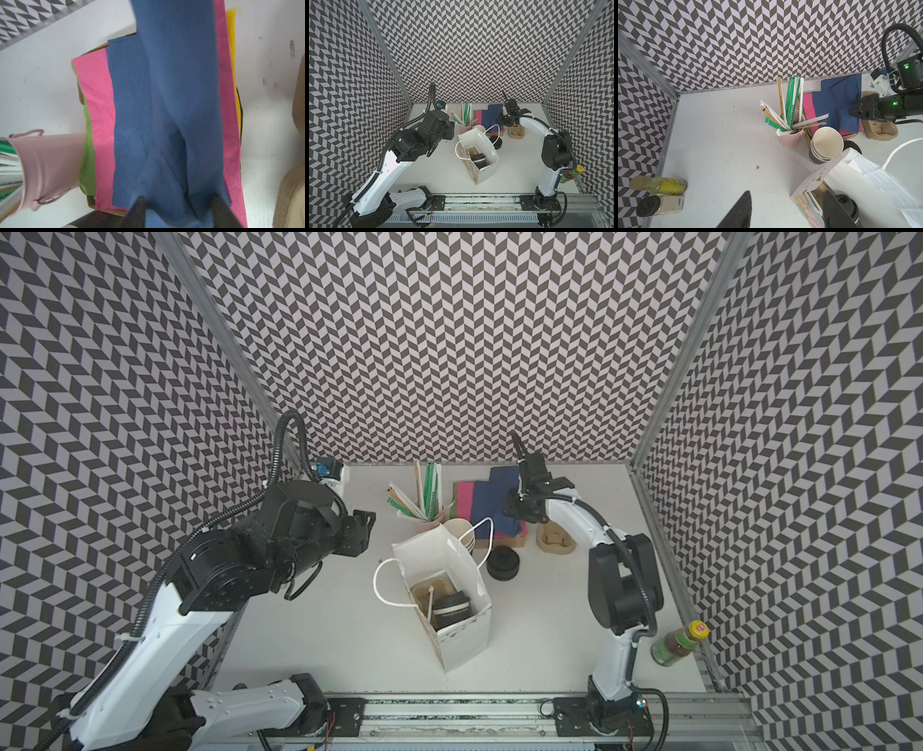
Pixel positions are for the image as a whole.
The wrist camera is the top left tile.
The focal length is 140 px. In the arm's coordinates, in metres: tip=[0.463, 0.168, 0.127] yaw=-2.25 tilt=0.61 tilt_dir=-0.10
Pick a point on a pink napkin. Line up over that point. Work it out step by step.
Pink napkin: at (100, 108)
Going straight down, the gripper lands at: (197, 164)
Offset right in the picture ≈ -0.120 m
Offset up in the picture ≈ 0.072 m
Picture right, in the arm's axes = (cos(yaw), sin(yaw)) = (cos(-2.25), sin(-2.25)) = (-0.628, -0.778)
Picture up, in the arm's axes = (-sin(yaw), cos(yaw)) = (0.778, -0.628)
Move = offset right × picture right + offset up × picture up = -0.120 × (-0.628, -0.778) + 0.072 × (0.778, -0.628) = (0.131, 0.048) m
Goal = tip + move = (0.463, 0.168) + (0.131, 0.048) = (0.594, 0.216) m
Length of the move = √(0.131² + 0.048²) = 0.140 m
Lined up before the move (within 0.02 m)? 0.140 ≥ 0.02, so no
